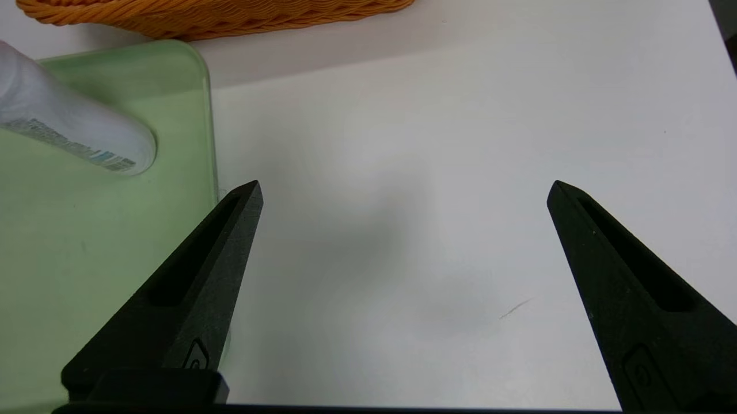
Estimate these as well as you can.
Q1. Kindly provide the distance between point (625, 321) and point (351, 363). Give it in centimeters.
A1. 20.6

Q2. Is point (392, 328) more than 11 centimetres from where the picture was taken?
A2. Yes

Q3. How far into the scene is point (455, 199), counting from the camera? Give it in centimeters.
A3. 27.4

Q4. how far apart point (98, 306) and point (392, 328)
Give it in centimeters.
A4. 21.5

